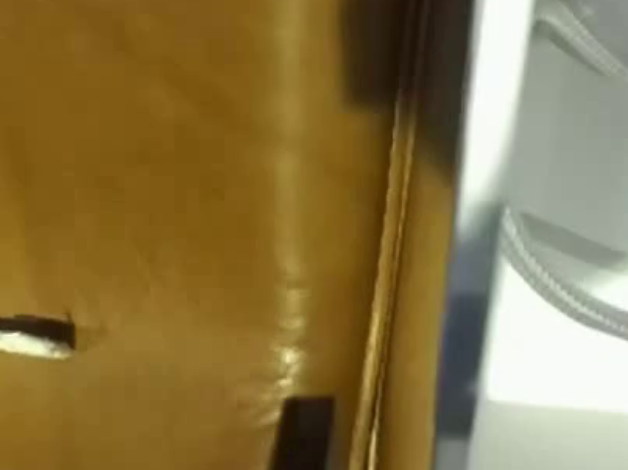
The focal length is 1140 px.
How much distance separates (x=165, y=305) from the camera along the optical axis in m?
0.354

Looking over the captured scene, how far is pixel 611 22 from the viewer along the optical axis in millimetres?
291

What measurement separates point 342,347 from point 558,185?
85 mm

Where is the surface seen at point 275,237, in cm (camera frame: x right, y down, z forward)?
(-1.1, 0.1, 34.0)

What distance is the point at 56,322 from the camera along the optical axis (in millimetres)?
362

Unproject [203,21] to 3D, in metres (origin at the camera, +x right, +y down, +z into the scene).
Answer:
(-0.029, -0.057, 0.315)

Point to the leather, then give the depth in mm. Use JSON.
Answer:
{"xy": [144, 156], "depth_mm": 335}

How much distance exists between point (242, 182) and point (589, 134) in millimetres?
99

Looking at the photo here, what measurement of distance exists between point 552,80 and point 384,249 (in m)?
0.071

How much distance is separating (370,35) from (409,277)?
0.072 m

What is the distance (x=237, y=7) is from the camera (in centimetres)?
31.2

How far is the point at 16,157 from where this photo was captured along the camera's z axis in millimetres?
342

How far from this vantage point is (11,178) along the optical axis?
0.345m

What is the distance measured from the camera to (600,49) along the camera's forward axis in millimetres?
294

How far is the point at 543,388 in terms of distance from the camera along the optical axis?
13.65 inches
